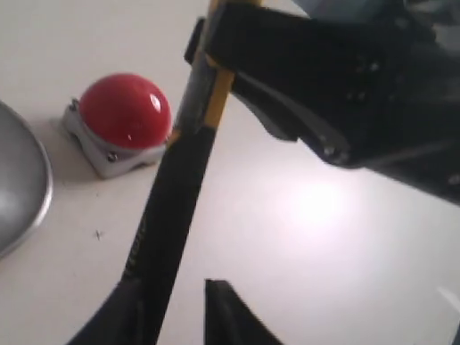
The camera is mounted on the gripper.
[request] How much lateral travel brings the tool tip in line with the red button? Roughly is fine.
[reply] left by 46mm
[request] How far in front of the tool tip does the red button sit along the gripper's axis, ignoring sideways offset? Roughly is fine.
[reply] about 298mm
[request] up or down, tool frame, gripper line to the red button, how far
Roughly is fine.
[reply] up by 4mm
